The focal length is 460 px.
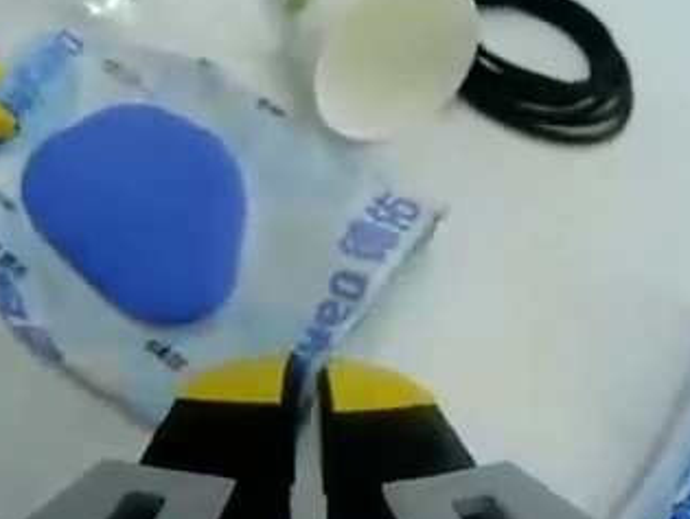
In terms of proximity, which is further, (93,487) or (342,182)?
(342,182)

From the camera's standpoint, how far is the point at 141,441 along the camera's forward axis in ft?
0.45

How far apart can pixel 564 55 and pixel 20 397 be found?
28.8 cm

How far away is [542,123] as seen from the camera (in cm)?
17.7

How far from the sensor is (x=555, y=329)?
0.15 m

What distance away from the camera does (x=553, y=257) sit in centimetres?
15.8

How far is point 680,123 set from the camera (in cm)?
18.1

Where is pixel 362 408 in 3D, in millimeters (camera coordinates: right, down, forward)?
(4, 31, 93)

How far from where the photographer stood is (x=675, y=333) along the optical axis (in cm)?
14.1

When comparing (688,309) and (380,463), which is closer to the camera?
(380,463)

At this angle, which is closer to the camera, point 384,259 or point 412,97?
point 384,259

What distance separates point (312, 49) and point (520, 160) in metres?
0.09

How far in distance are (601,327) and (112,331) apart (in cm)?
16.8

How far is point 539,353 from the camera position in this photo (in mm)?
144

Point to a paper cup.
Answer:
(386, 42)

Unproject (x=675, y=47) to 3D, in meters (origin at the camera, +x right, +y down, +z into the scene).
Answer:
(0.202, -0.110, 0.204)

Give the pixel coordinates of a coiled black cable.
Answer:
(546,64)

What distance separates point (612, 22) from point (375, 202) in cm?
19.7

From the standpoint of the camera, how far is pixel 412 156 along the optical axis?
0.18 m
